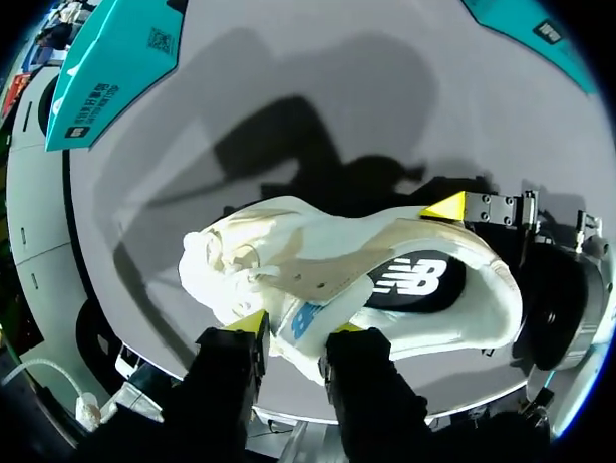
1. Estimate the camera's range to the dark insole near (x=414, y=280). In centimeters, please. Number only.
14.4
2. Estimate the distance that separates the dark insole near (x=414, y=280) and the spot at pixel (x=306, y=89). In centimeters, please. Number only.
18.9
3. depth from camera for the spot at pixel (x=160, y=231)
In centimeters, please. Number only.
25.3
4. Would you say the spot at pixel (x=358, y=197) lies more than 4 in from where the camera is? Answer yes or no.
Yes
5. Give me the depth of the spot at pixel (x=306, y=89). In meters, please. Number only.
0.167
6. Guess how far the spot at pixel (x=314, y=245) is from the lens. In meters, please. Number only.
0.131
